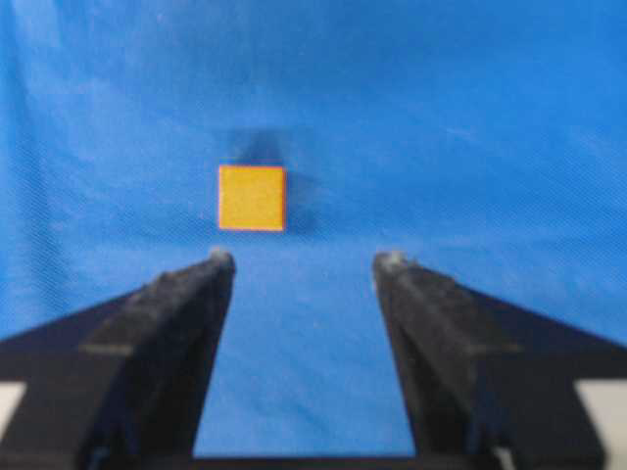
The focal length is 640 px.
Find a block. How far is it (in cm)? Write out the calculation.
Position in the image: (251, 205)
Edge pixels: (219, 198), (284, 198)
Apparent span = 284 − 219 = 65 px
Real span ≈ 2.6 cm
Distance = focal length × real span / apparent span = 640 × 2.6 / 65 = 25.6 cm
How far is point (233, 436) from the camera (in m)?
0.290
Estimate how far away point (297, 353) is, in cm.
28.6
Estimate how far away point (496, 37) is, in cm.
27.4
